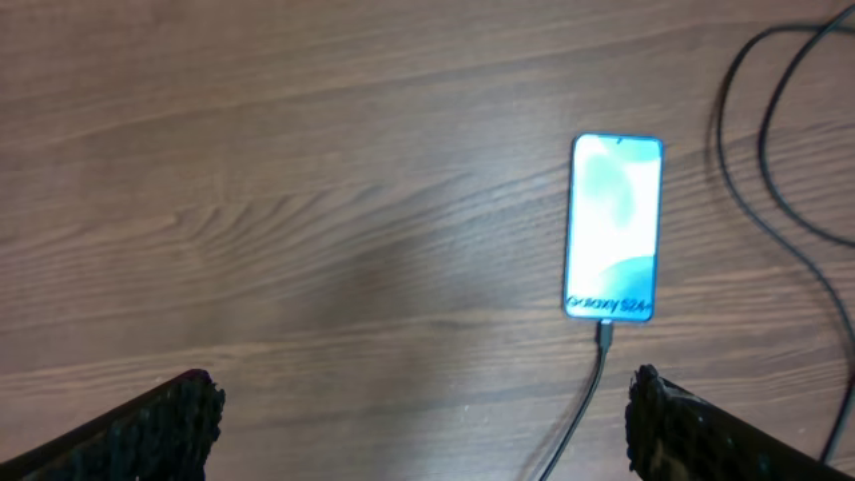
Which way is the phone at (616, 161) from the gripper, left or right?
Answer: right
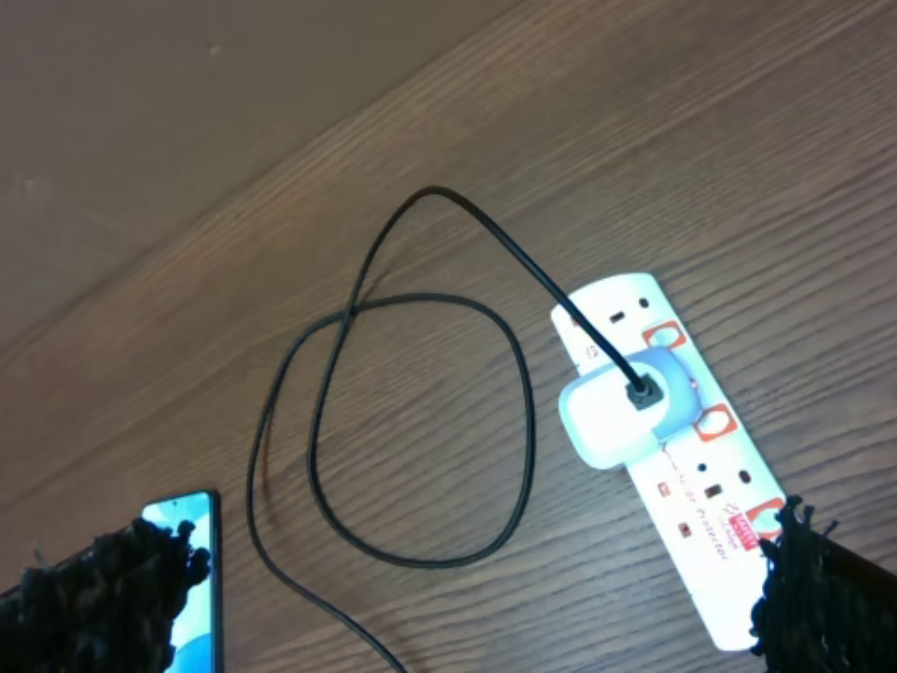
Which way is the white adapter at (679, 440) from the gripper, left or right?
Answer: right
